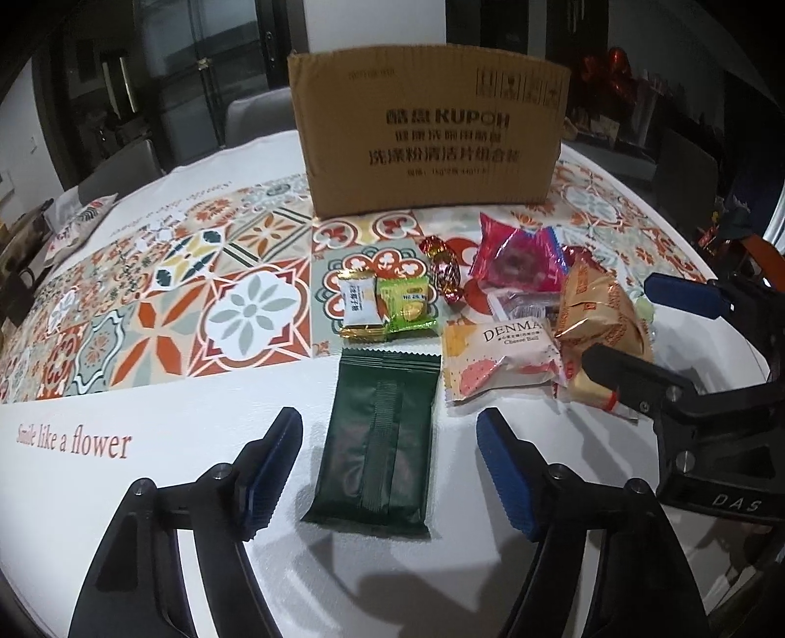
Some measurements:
Q: Camera-to-pink DENMA packet at (500,357) range?
A) 131 mm
B) 250 mm
A: A)
Q: For this image, determine the depth of the dark green packet at (380,431).
A) 250 mm
B) 131 mm
A: B)
Q: Width of the dark green packet at (380,431) greater than 77 mm?
A) No
B) Yes
A: A)
Q: Would you say the brown cardboard box or the table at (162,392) is farther from the camera?
A) the table
B) the brown cardboard box
A: B)
